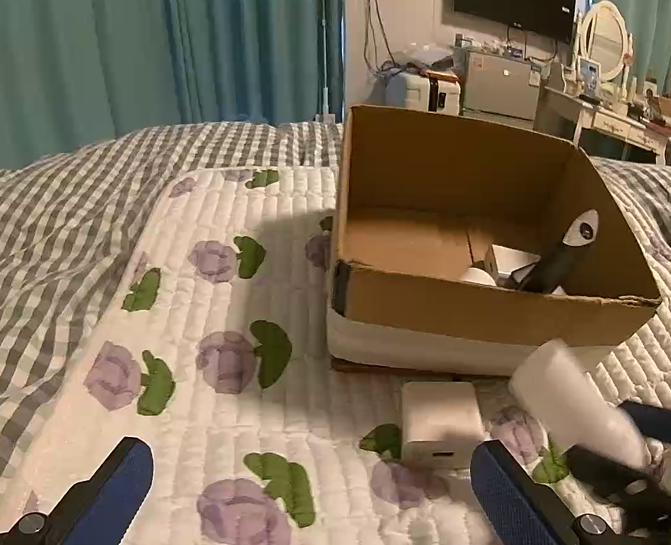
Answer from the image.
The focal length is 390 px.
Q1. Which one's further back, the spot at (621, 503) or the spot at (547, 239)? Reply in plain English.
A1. My answer is the spot at (547, 239).

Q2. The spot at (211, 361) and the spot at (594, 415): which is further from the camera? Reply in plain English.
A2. The more distant is the spot at (211, 361).

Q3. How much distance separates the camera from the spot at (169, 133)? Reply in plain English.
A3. It's roughly 49.9 cm from the lens.

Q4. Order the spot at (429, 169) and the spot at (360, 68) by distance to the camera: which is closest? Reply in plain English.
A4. It looks like the spot at (429, 169) is nearer.

